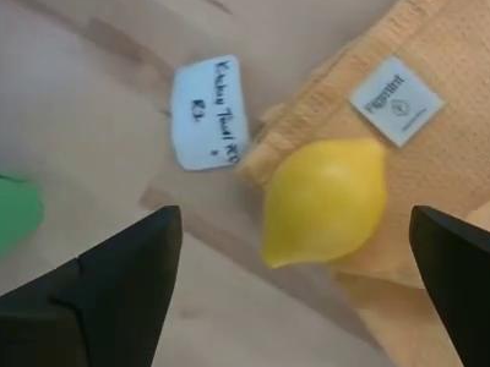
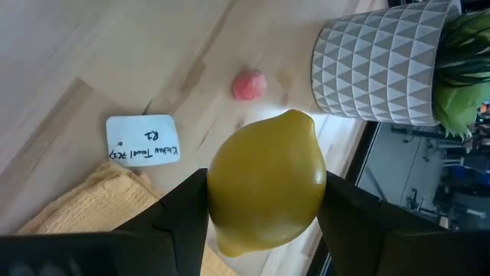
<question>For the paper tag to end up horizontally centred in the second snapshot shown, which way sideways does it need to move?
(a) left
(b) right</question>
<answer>(b)</answer>
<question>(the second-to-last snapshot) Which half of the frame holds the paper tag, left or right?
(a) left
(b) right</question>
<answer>(b)</answer>
